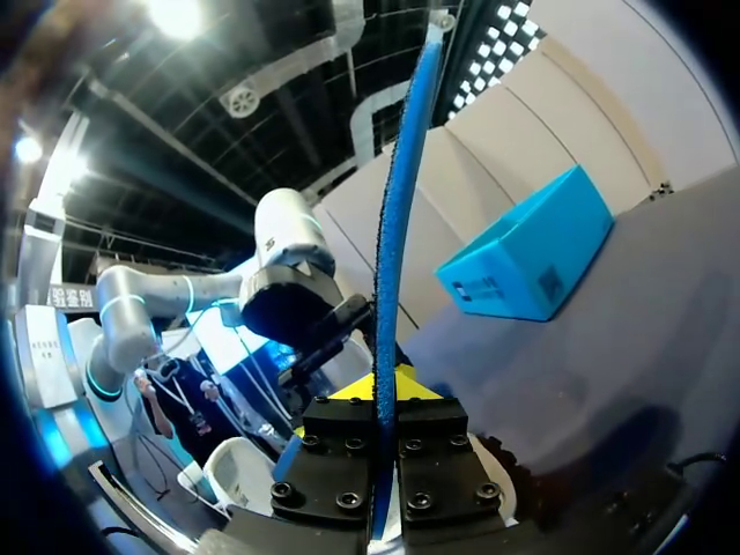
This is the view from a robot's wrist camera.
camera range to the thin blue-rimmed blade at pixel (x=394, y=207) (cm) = 6.9
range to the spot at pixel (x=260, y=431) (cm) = 198.4
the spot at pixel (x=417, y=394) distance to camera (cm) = 9.2
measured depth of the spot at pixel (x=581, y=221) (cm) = 31.0
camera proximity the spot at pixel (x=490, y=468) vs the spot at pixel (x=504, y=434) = spot at pixel (x=490, y=468)
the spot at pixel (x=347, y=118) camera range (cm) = 420.0
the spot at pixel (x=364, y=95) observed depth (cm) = 382.5
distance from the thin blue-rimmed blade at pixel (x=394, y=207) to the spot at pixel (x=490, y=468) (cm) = 13.4
